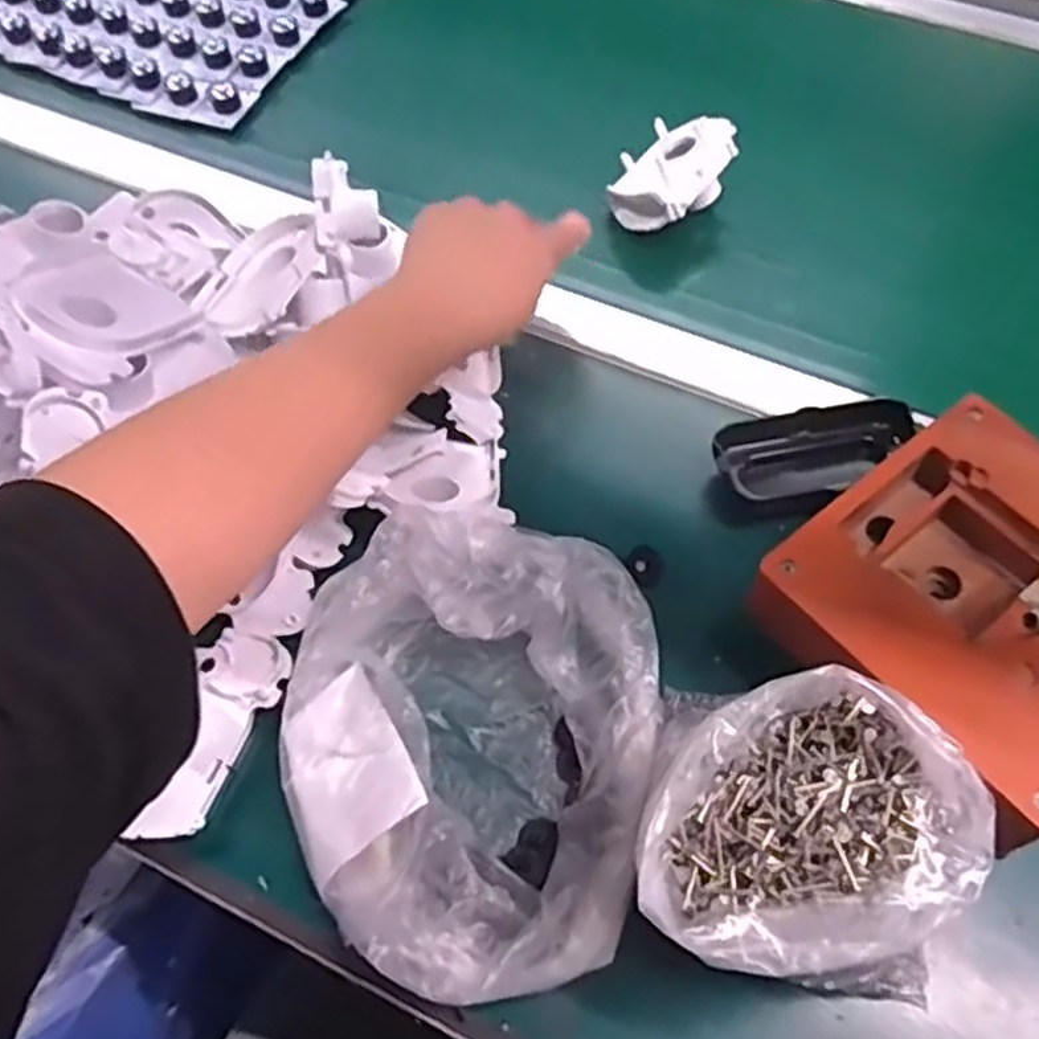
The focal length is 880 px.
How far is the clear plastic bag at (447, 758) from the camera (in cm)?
38.2
